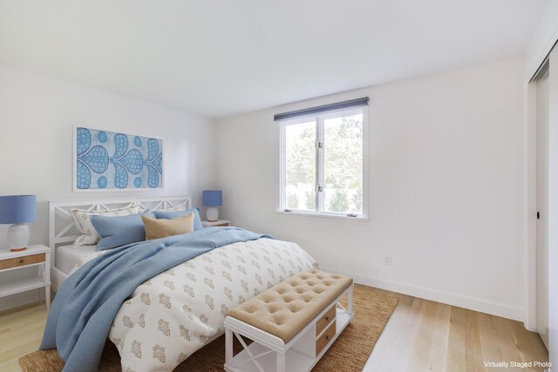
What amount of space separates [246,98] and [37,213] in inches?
107

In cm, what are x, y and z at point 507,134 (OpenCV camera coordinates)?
(212, -48, 246)

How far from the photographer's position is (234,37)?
212 centimetres

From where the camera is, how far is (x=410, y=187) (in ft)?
9.69

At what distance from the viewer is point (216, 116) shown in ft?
14.9

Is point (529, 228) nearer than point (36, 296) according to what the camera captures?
Yes

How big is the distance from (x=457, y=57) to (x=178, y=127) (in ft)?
12.0

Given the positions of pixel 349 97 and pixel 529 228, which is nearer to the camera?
pixel 529 228

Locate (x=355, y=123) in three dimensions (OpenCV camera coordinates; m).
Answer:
(0.97, -0.80, 3.37)

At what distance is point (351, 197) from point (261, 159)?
5.03 ft

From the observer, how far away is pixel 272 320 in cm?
160

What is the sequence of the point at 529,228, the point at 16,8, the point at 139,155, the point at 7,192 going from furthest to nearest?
the point at 139,155 → the point at 7,192 → the point at 529,228 → the point at 16,8

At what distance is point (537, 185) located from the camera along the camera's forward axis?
2170mm

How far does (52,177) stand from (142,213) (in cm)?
99

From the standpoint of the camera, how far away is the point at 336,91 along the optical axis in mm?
3369

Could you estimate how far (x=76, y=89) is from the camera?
3.10m

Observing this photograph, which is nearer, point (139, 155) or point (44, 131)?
point (44, 131)

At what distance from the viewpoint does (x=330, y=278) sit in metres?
2.20

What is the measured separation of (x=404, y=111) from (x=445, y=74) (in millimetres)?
506

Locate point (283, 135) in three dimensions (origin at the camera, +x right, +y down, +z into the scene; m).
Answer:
(0.07, -0.76, 4.00)

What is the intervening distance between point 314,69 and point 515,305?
291cm

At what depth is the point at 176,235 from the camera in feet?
8.67

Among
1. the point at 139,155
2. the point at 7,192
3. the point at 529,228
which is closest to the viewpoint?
the point at 529,228
